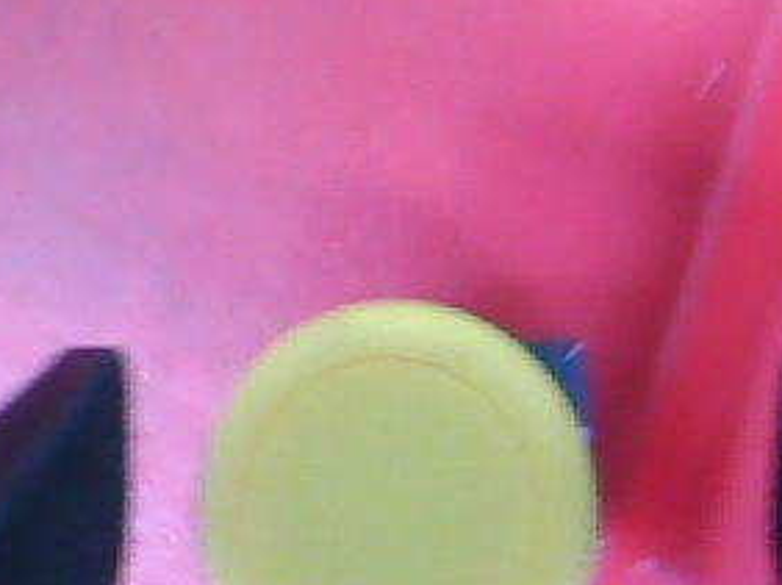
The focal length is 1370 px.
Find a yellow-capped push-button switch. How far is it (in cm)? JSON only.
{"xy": [403, 486], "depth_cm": 13.7}
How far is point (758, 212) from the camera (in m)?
0.206
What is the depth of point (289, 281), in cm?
21.9
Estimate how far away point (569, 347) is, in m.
0.210
